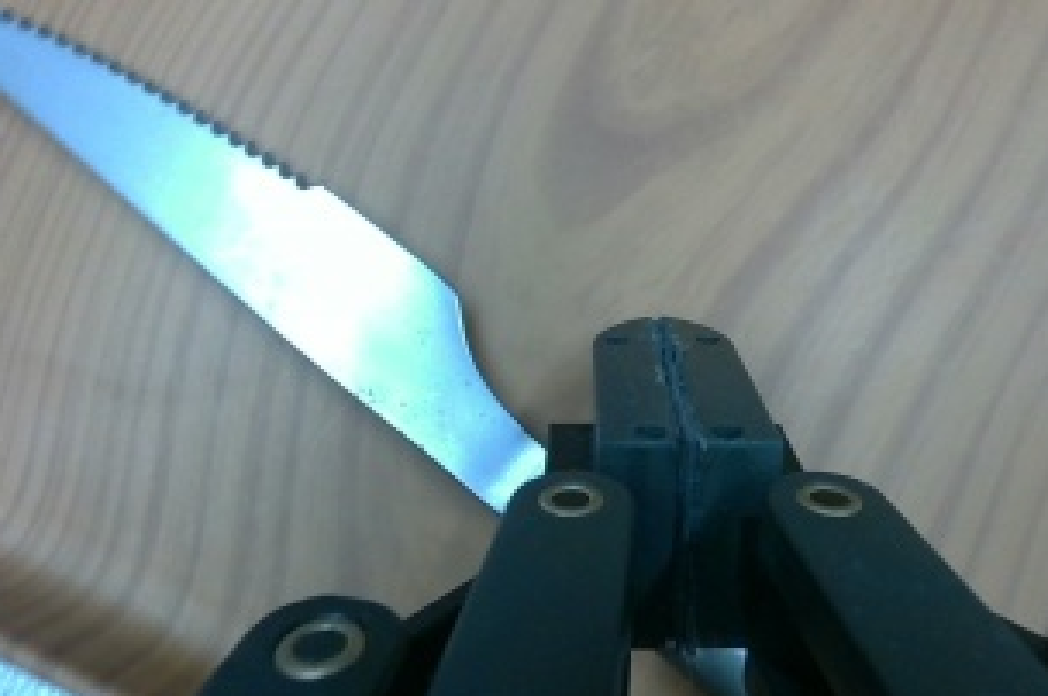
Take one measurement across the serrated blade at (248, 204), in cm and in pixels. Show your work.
Physical size ≈ 1.8 cm
Edges: (201, 262), (278, 169)
Size in the image = √((278 − 201)² + (262 − 169)²) = 121 px
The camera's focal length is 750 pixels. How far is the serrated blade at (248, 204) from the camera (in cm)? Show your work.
Distance from the camera = focal length × physical size ÷ size in the image = 750 × 1.8 ÷ 121 = 11.2 cm
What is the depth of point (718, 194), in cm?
11.5
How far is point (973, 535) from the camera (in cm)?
11.2
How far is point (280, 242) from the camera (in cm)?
11.3
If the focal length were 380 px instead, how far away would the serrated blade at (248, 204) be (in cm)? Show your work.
Distance from the camera = focal length × physical size ÷ size in the image = 380 × 1.8 ÷ 121 = 5.7 cm
